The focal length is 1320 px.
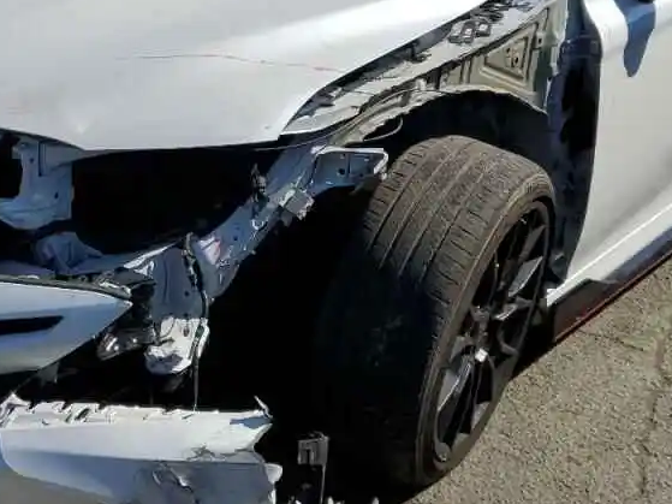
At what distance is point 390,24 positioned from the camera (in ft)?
8.28

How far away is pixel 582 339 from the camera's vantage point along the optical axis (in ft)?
12.0

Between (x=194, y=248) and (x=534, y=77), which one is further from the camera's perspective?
(x=534, y=77)

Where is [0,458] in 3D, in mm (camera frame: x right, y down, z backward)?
(-511, 316, -1999)

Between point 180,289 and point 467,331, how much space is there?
2.51ft

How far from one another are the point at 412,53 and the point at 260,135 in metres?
0.51

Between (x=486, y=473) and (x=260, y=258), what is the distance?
3.03 feet

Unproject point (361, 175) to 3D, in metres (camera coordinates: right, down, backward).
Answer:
(0.04, -0.14, -2.39)

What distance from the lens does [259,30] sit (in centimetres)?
241

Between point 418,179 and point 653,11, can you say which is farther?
point 653,11

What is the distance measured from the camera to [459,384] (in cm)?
277

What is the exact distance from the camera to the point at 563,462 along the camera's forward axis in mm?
3100

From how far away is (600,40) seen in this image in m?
2.93

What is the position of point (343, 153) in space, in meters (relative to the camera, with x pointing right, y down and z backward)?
(0.01, -0.18, -2.35)

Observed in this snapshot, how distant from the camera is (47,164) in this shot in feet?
7.04

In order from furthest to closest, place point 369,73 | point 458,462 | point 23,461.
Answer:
point 458,462 > point 369,73 > point 23,461

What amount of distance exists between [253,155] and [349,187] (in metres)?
0.24

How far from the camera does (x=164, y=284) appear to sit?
2131 mm

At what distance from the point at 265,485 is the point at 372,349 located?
0.39 metres

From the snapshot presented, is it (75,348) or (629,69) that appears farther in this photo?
(629,69)

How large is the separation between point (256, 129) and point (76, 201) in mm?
329

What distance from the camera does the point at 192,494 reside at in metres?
2.10

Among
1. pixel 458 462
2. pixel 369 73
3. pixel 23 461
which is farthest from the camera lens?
pixel 458 462
